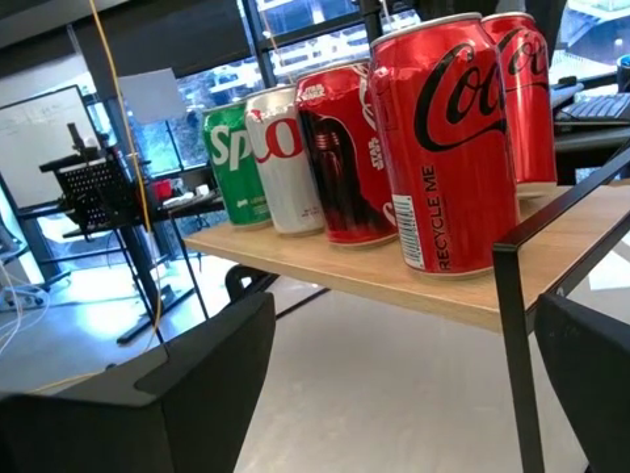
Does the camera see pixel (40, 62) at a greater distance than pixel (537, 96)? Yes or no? Yes
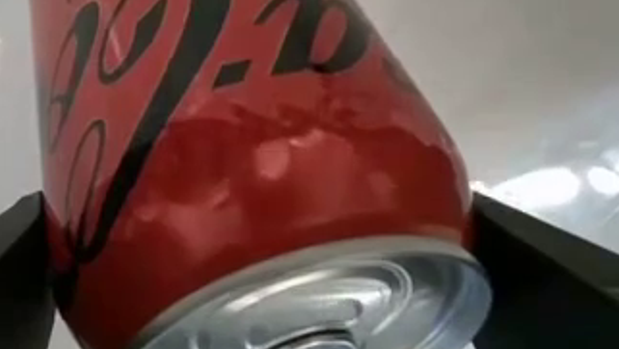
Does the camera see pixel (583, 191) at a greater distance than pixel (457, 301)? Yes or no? Yes
